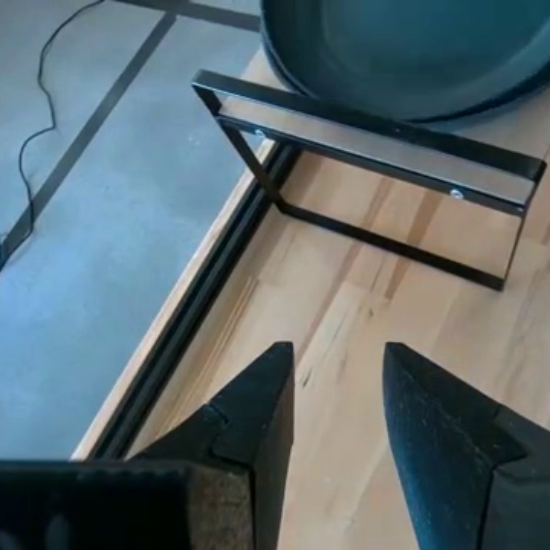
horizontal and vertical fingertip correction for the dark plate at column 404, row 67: Right 1.8 inches and up 2.8 inches
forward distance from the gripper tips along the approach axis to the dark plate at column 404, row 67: 7.8 inches
